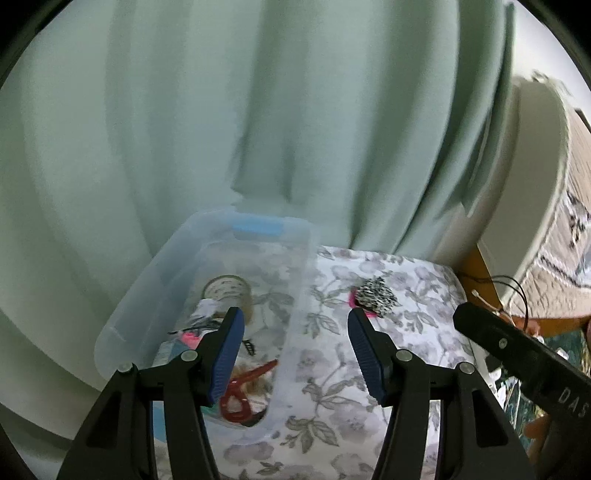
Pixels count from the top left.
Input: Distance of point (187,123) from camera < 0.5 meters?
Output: Yep
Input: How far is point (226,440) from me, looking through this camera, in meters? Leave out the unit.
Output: 0.124
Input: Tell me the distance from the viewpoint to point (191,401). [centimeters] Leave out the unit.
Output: 5.2
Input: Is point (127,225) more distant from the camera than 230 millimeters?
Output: Yep
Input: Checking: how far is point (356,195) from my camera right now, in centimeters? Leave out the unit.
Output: 46.7
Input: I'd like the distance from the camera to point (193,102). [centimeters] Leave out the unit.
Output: 28.3
